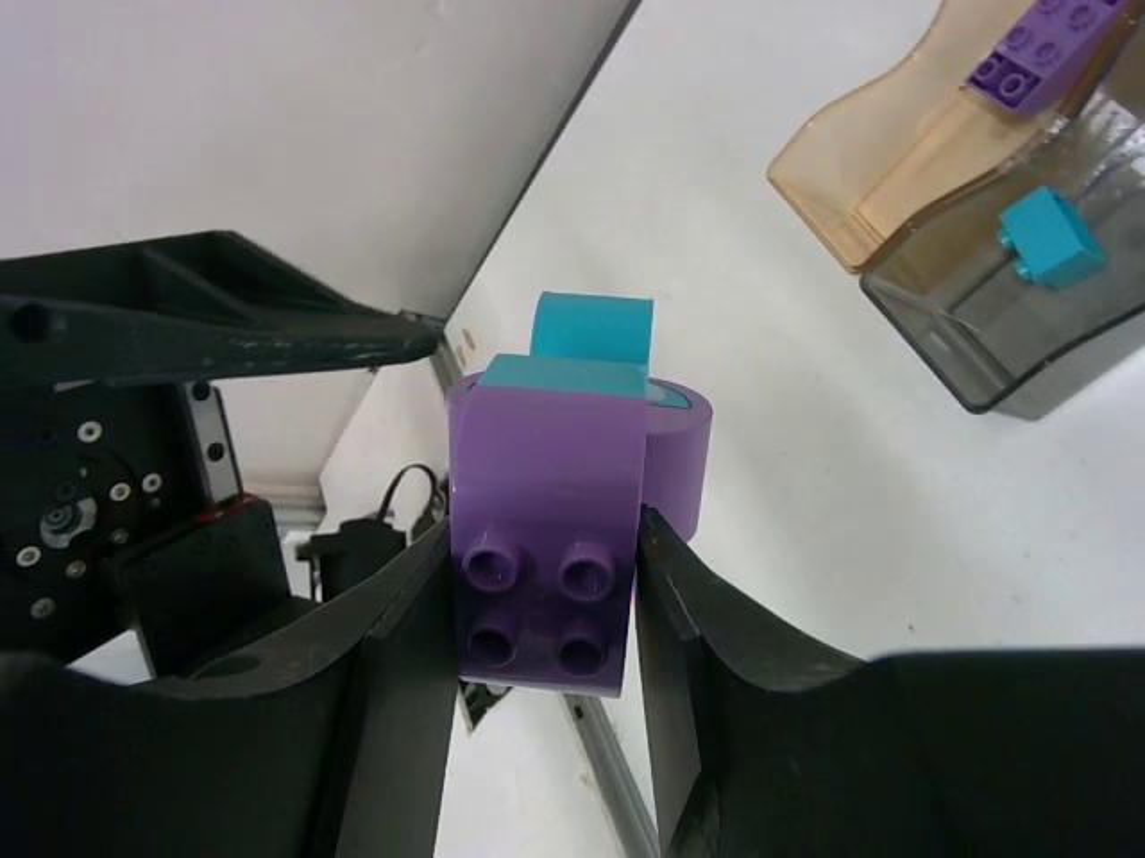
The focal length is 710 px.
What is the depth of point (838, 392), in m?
0.37
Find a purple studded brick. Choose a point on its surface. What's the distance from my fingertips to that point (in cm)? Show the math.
Where the fingertips would meet: at (551, 525), depth: about 14.9 cm
Purple studded brick: at (546, 463), depth: about 11.9 cm
Forward = object depth - fingertip depth = 11.9 - 14.9 = -3.0 cm
Right of the fingertips: about 0.0 cm
Down from the fingertips: about -1.4 cm
Straight-line distance = sqrt(forward^2 + right^2 + down^2) = sqrt((-3.0)^2 + 0.0^2 + (-1.4)^2) = 3.3 cm
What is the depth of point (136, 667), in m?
0.20
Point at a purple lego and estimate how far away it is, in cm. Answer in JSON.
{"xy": [1031, 70], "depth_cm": 29.6}
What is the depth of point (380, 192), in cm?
65.3
